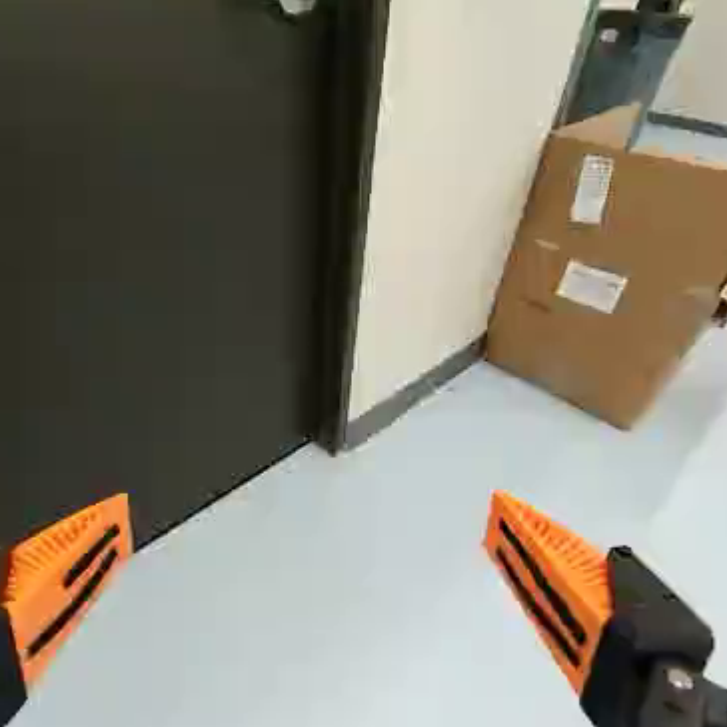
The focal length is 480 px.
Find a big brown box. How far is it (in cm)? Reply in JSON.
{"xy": [642, 246], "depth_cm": 115.5}
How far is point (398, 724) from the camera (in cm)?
84.6
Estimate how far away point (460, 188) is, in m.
1.08
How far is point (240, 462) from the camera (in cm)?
116.7
